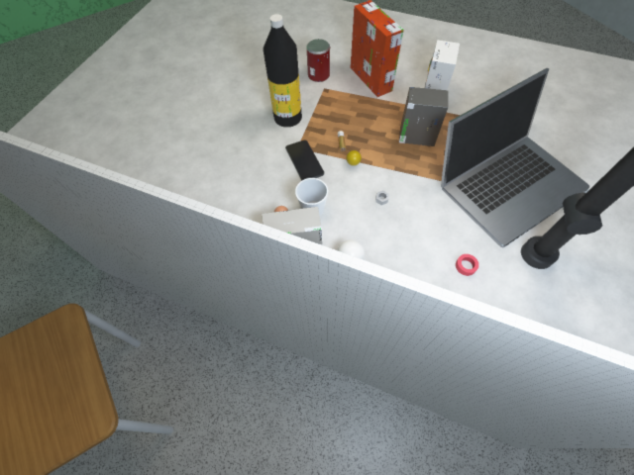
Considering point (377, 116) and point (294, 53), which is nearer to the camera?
point (294, 53)

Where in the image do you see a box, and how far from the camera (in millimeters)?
[374, 47], 1101 millimeters

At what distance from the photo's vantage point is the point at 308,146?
1102 millimetres

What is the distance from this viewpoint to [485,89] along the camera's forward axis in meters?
1.22

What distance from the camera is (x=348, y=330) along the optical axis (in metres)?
0.96

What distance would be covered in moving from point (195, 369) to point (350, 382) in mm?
626

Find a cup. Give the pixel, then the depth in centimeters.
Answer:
[312, 194], 99.4 centimeters

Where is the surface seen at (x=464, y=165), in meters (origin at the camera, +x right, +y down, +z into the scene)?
(0.393, -0.192, 1.006)

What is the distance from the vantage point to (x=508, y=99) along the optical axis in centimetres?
93.2

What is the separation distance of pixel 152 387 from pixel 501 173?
4.830ft

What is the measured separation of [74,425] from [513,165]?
1.40 metres

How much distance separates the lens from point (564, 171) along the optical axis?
1033 mm

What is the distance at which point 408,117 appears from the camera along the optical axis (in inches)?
40.31

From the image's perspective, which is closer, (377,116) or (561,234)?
(561,234)

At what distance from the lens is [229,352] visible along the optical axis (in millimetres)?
1558

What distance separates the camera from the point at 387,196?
1000 mm

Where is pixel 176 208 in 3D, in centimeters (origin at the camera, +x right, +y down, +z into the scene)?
(-27.3, -5.7, 73.2)

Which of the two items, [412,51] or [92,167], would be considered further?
[412,51]

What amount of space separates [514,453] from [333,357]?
749mm

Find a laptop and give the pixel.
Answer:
(505, 165)

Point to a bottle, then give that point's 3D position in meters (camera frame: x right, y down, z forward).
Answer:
(282,74), at (-0.090, -0.429, 0.992)
